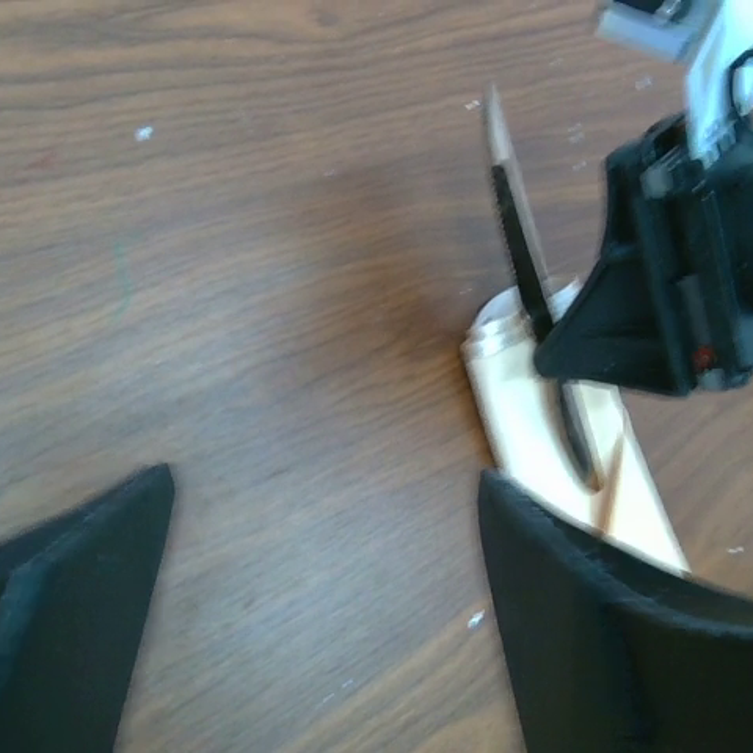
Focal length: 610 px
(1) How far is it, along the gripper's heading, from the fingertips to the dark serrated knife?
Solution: I'd say 15.7 centimeters.
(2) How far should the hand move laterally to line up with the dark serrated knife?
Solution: Probably 8.9 centimeters to the right.
